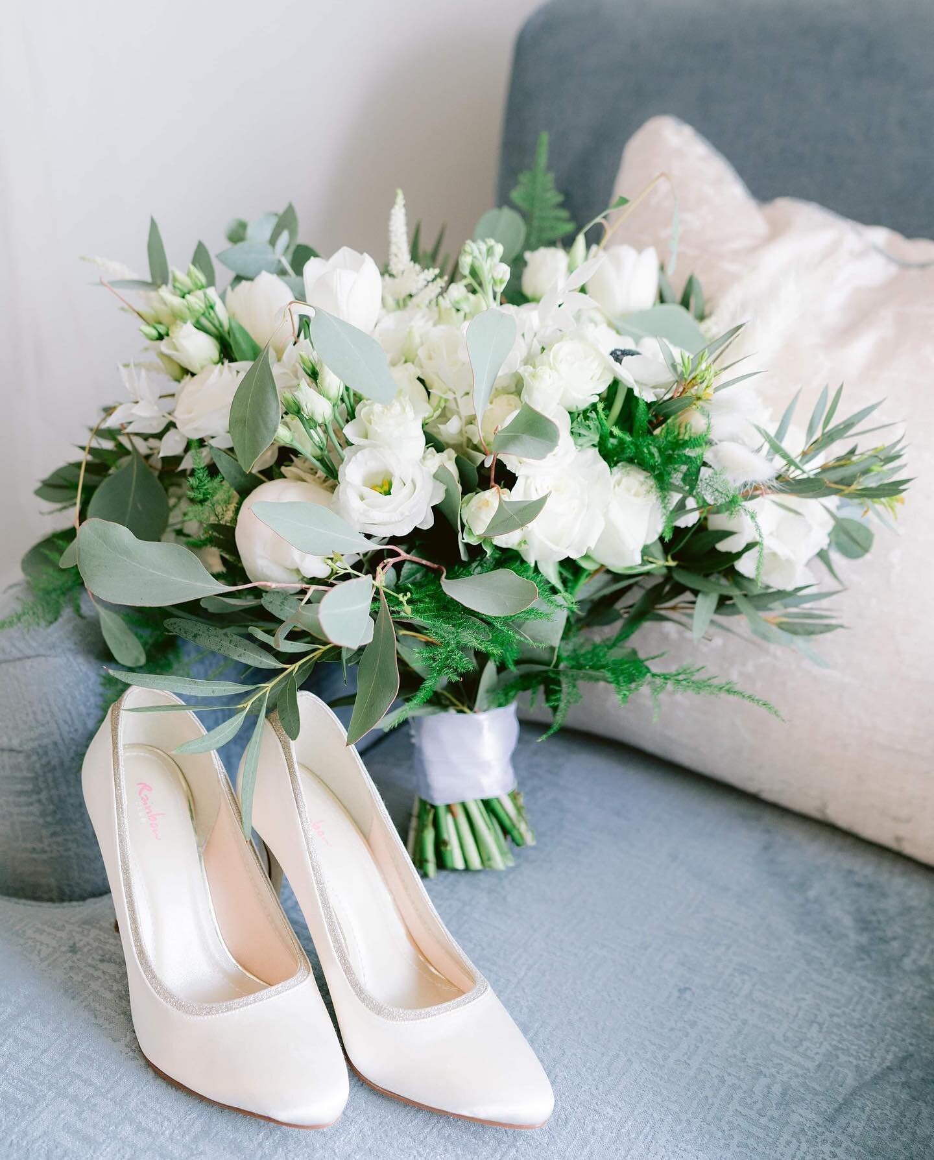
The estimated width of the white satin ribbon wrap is 58mm.
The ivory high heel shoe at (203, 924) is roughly 79mm across.
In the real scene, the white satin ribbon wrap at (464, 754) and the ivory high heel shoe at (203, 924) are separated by 160mm, point to point.
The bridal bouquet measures 410mm across.
